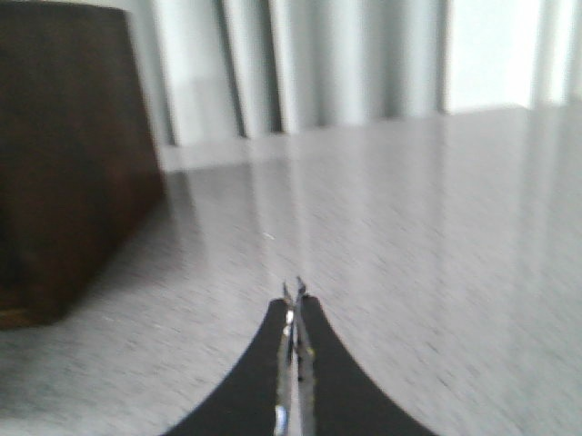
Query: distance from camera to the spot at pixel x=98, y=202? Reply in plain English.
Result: 36.1 cm or so.
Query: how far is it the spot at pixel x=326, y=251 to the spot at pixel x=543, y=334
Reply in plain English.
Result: I get 15.4 cm.
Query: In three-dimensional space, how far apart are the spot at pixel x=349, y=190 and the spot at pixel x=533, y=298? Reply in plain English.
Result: It comes to 22.3 cm.
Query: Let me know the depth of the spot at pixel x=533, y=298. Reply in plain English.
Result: It's 25.9 cm away.
